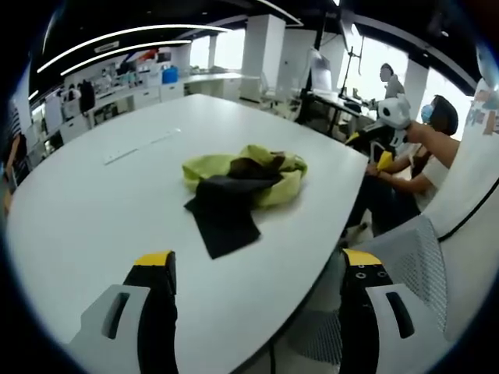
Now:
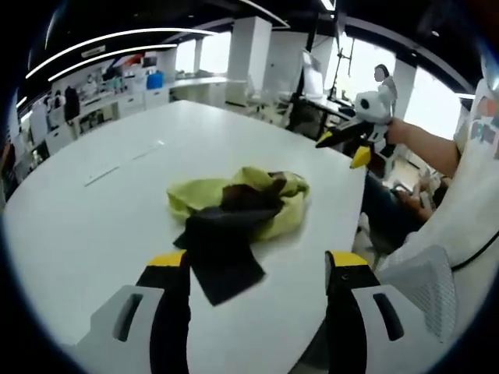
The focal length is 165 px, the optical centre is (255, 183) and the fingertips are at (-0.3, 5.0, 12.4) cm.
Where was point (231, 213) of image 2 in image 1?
[234, 179]
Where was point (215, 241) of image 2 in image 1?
[220, 204]
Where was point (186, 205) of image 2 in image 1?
[199, 175]
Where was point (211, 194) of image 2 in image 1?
[221, 167]
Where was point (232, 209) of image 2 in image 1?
[237, 177]
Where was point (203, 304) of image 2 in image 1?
[204, 256]
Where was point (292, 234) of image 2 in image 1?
[289, 205]
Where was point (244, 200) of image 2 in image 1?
[249, 173]
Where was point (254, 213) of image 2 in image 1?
[254, 181]
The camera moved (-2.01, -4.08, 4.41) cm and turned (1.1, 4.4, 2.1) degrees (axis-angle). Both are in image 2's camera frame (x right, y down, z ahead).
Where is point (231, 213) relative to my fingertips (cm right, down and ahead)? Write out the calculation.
Same point in image 1: (234, 179)
Lens distortion: small
Without the rotation = (234, 179) rotated by (-1.1, -4.4, -2.1) degrees = (221, 183)
Parallax in y = 183 - 213 = -30 px
Pixels from centre = 183 - 183 = 0 px
Depth = (focal length * move down - pixels from centre * move ahead) / parallax = (165 * (-4.08) - 0 * 4.41) / (-30) = (-673.2 - 0) / (-30) = -673.2 / (-30) = 22.4 cm
Right of the camera: about -3.4 cm
Down from the camera: about 4.2 cm
From the fingertips = (right, down, depth) - fingertips = (-3.4, 4.2, 22.4) - (-0.3, 5.0, 12.4) = (-3.1, -0.8, 10.0) cm
Between the fingers? no
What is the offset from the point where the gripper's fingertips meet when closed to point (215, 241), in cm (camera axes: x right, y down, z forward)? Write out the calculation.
Same point in image 1: (220, 204)
Lens distortion: too large to triangulate
Depth: about 22.4 cm
Right of the camera: about -5.8 cm
Down from the camera: about 8.5 cm
From the fingertips = (right, down, depth) - fingertips = (-5.8, 8.5, 22.4) - (-0.3, 5.0, 12.4) = (-5.5, 3.5, 10.0) cm
Between the fingers? no
